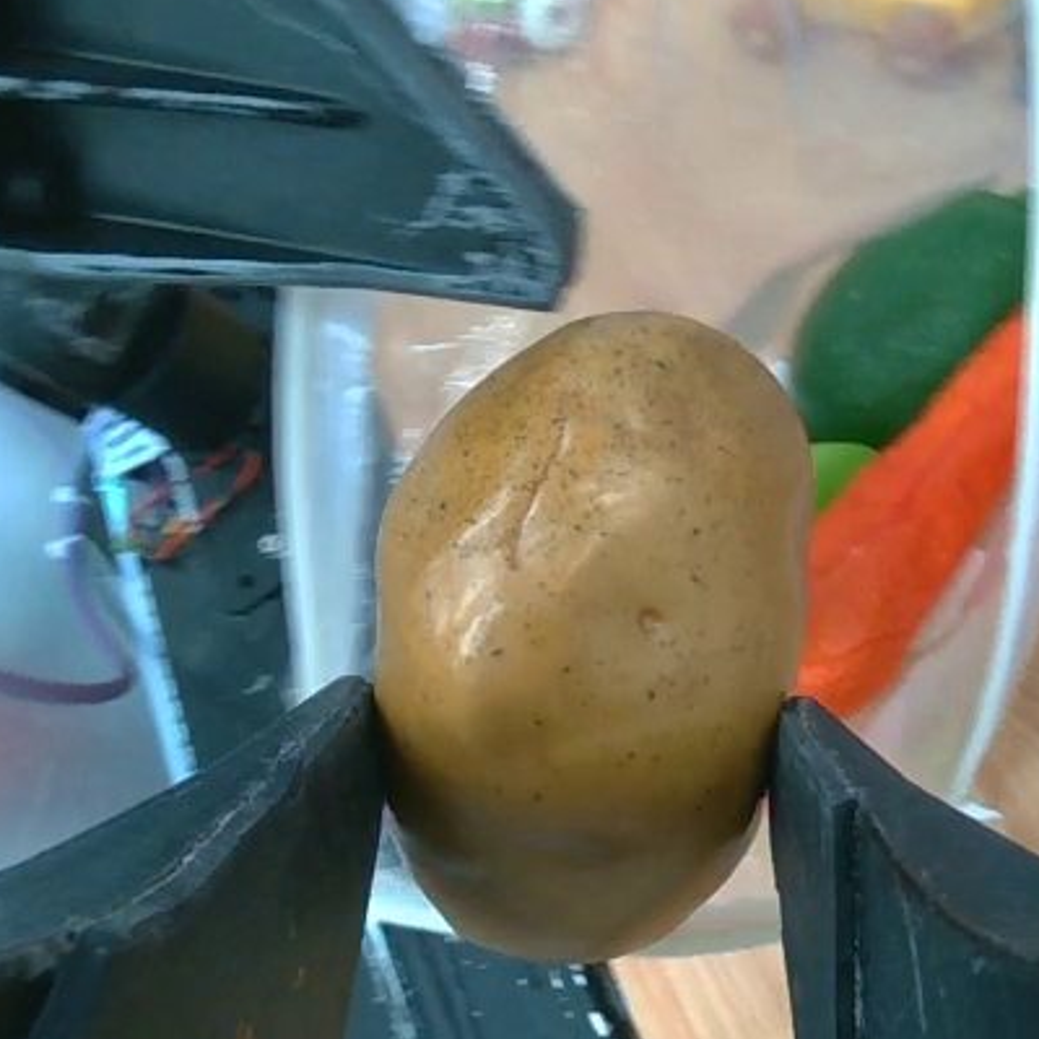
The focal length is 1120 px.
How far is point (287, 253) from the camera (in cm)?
15.9
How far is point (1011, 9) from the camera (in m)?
0.37
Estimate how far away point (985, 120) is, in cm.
38.3
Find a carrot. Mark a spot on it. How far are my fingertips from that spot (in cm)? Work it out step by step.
Where the fingertips would meet: at (575, 711), depth ≈ 14.9 cm
Carrot: at (902, 528), depth ≈ 26.1 cm
Ahead = object depth − fingertip depth = 26.1 − 14.9 = 11.2 cm
Right of the fingertips ≈ 7.2 cm
Down from the fingertips ≈ -2.9 cm
Straight-line distance = √(ahead² + right² + down²) = √(11.2² + 7.2² + (-2.9)²) = 13.6 cm
